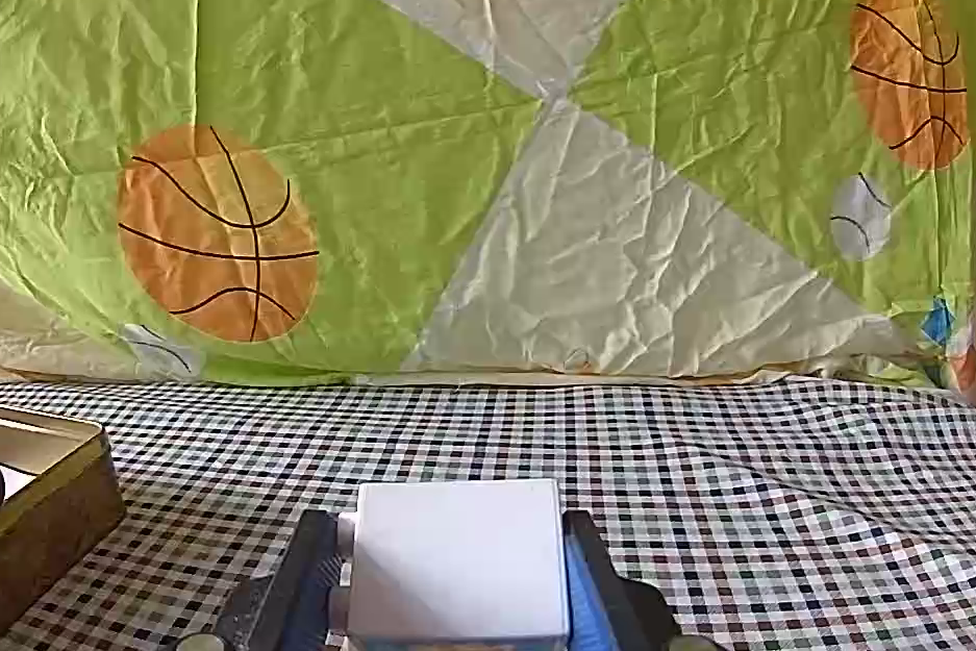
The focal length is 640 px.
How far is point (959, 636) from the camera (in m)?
0.19
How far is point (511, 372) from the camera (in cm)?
46.8
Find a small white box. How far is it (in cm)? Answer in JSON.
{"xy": [459, 568], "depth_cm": 10.6}
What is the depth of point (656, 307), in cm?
43.8
